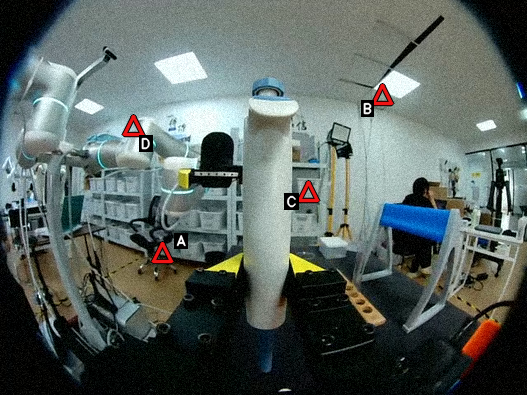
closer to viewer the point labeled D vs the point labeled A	the point labeled A
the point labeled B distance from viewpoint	2.05 m
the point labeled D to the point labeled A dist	2.60 m
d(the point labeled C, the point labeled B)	2.11 m
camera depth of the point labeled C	2.04 m
